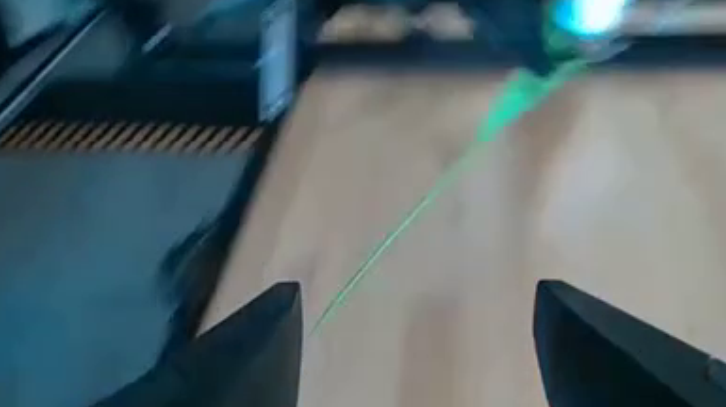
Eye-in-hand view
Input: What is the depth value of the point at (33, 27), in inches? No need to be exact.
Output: 121 inches or so.
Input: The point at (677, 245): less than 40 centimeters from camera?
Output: No
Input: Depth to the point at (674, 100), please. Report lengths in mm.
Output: That's 765 millimeters.
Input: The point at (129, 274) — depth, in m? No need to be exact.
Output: About 1.91 meters from the camera.
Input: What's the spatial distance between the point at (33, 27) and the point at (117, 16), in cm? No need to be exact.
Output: approx 260 centimeters
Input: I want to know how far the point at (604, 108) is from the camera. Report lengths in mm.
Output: I'd say 774 millimeters.
